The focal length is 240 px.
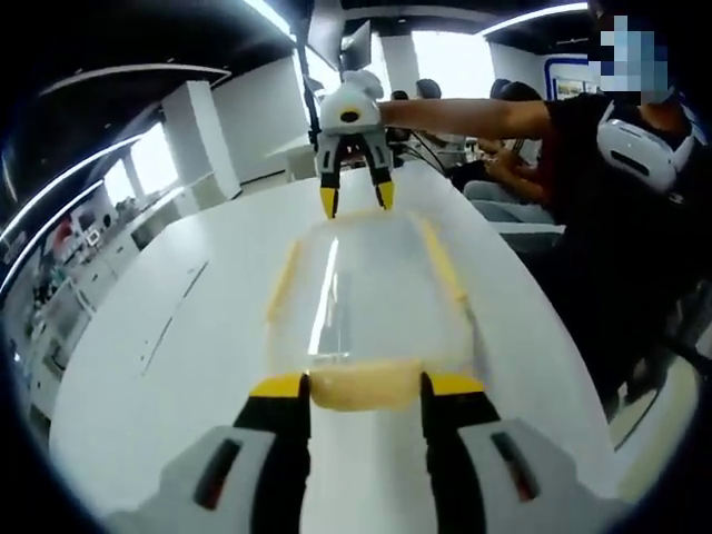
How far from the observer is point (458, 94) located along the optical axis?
3.607m

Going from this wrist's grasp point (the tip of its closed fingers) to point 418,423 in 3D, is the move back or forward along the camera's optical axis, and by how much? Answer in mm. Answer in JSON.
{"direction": "forward", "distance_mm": 36}

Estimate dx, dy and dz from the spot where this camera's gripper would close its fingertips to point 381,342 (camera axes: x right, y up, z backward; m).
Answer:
(0.020, -0.017, -0.077)

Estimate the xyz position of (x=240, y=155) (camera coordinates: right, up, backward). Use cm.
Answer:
(-276.9, 255.8, -446.2)

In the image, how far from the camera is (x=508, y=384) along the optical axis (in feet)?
0.546

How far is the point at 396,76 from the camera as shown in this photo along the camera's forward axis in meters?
3.585

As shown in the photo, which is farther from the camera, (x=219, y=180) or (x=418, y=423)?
(x=219, y=180)

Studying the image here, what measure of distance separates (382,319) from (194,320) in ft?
0.983

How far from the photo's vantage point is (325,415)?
0.585 feet

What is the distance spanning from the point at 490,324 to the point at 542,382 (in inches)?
3.60

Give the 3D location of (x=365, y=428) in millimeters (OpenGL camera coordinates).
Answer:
(4, -137, -164)

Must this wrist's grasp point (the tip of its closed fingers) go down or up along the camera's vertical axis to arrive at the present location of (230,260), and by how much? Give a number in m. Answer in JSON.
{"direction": "up", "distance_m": 0.062}

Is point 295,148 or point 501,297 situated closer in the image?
point 501,297

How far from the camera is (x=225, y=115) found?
3852 mm

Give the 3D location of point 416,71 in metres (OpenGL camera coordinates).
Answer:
(1.136, 3.996, -3.495)

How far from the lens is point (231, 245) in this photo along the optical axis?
0.487 metres

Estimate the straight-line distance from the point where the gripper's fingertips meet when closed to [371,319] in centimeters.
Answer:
9.7

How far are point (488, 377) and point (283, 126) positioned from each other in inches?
209.96

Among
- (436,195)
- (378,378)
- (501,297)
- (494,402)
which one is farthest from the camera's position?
(436,195)

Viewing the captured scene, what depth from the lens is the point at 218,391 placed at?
0.202m

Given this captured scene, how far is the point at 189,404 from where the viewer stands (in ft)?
0.605

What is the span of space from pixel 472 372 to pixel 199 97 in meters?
4.880

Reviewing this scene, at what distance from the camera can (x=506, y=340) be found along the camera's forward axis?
0.668ft

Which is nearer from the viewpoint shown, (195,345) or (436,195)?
(195,345)

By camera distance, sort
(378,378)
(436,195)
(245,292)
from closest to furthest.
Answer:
(378,378) → (245,292) → (436,195)

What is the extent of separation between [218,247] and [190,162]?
4.465 meters

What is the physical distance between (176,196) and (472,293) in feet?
10.432
